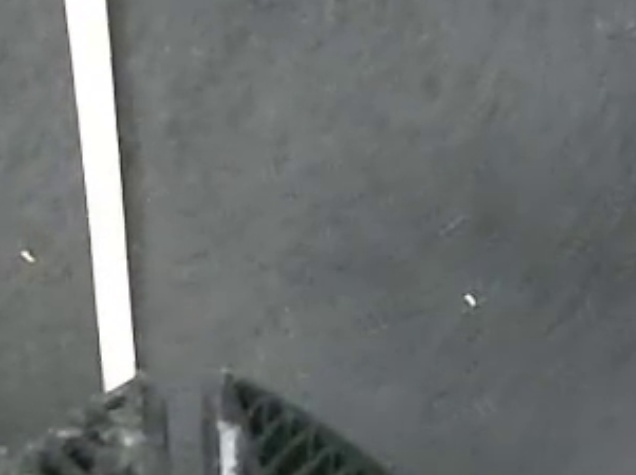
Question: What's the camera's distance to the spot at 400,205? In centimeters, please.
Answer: Depth: 16.9cm.

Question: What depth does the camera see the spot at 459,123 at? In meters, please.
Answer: The depth is 0.165m.

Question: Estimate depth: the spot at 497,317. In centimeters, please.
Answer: Approximately 18.0cm.

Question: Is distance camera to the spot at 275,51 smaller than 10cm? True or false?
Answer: False

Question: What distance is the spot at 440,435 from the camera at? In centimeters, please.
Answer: I'd estimate 18.7cm.

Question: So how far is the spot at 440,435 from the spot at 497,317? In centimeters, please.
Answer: About 2.6cm, straight-line.

